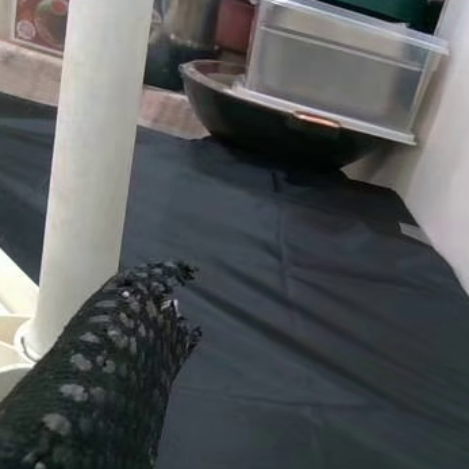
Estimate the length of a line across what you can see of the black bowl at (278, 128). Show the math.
True size ≈ 30.4 cm
Edge pixels: (183, 81), (349, 163)
Apparent size = √((349 − 183)² + (163 − 81)²) = 185 px
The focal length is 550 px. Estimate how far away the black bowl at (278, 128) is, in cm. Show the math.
Distance from the camera = focal length × true size / apparent size = 550 × 30.4 / 185 = 90.4 cm
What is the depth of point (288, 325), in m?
0.441
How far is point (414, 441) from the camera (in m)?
0.359
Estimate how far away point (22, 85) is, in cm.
110.4
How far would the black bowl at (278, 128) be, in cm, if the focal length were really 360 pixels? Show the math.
Distance from the camera = focal length × true size / apparent size = 360 × 30.4 / 185 = 59.2 cm
